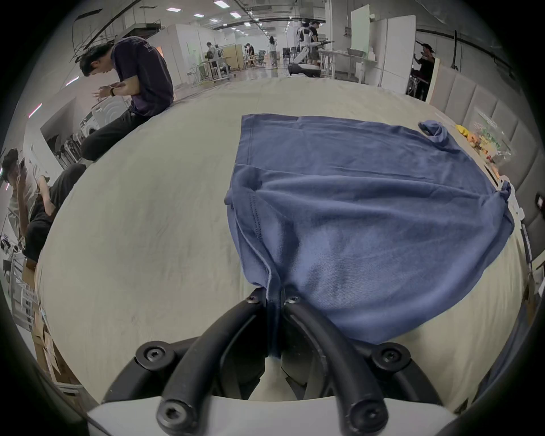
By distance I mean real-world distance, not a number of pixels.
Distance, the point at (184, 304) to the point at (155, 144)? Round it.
About 0.41 metres, straight-line.
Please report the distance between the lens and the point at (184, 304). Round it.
About 0.13 metres from the camera.
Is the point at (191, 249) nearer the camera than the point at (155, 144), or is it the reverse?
That's the point at (191, 249).
